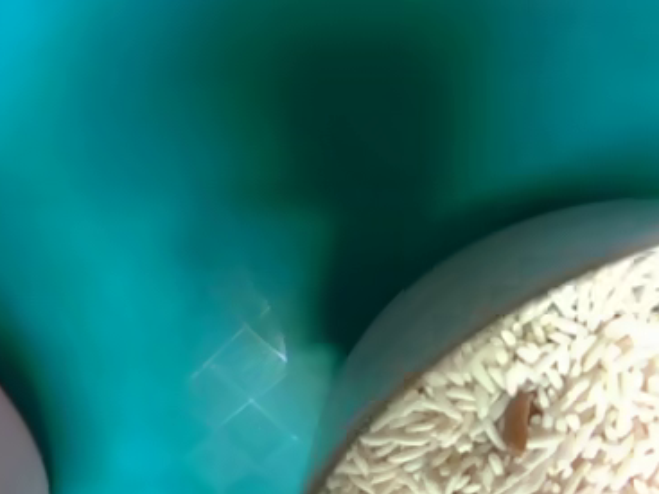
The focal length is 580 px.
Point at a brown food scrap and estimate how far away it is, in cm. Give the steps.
Pixel: (514, 432)
Edge pixels: (512, 453), (520, 392)
Size in the image = √((520 − 512)² + (453 − 392)²) = 62 px
Real size ≈ 1.2 cm
Depth = focal length × real size / size in the image = 580 × 1.2 / 62 = 11.2 cm
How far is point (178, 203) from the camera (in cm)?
10.9
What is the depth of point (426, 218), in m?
0.103
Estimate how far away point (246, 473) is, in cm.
13.6
